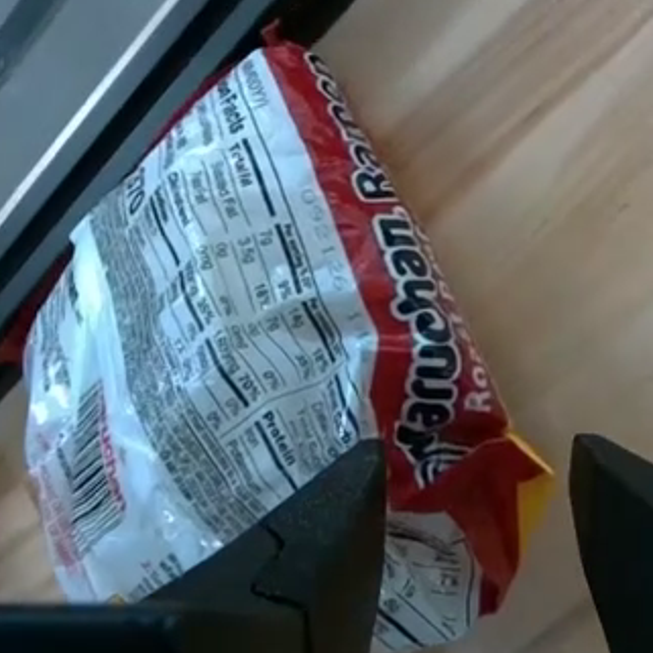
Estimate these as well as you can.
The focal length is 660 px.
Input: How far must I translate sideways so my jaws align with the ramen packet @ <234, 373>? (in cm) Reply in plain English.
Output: My estimate is 4.4 cm to the left.
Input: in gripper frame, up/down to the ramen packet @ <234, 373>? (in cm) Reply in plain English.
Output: You need 0.9 cm up.
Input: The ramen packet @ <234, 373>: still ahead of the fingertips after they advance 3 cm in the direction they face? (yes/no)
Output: No.
